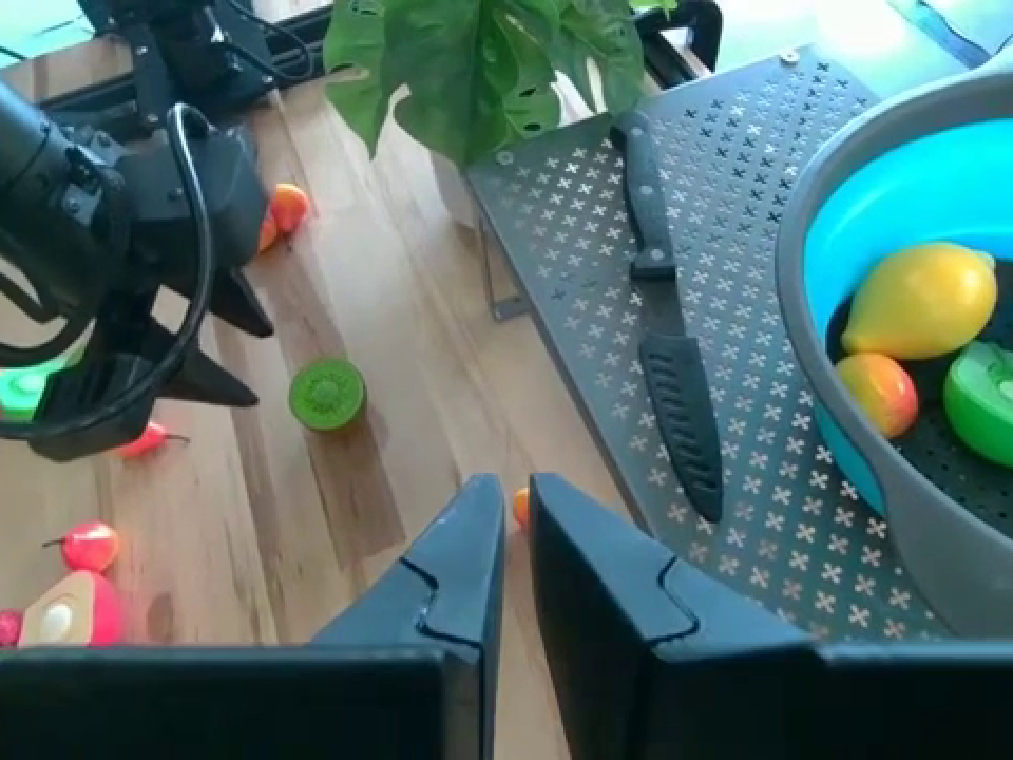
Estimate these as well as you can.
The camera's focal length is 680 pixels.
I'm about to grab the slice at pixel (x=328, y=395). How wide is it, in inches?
2.0in

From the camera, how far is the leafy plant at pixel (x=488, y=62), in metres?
0.326m

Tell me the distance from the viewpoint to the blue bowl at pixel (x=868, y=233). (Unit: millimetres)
259mm

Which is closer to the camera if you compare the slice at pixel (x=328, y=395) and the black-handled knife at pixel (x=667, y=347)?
The black-handled knife

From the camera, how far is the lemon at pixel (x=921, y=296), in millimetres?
248mm

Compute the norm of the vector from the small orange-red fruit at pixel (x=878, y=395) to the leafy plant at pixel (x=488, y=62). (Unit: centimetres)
22.5cm

